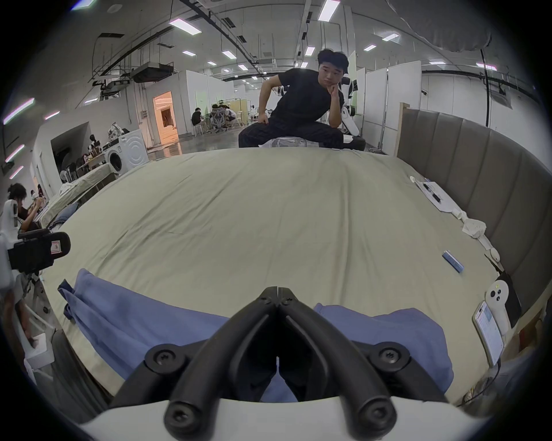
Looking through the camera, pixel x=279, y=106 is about 1.17 meters away.
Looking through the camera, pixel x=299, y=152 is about 0.79 meters away.
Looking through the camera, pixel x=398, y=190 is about 0.45 meters away.
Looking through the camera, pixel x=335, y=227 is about 0.32 meters away.
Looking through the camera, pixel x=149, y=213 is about 0.38 meters away.
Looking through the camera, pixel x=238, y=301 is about 0.20 meters away.
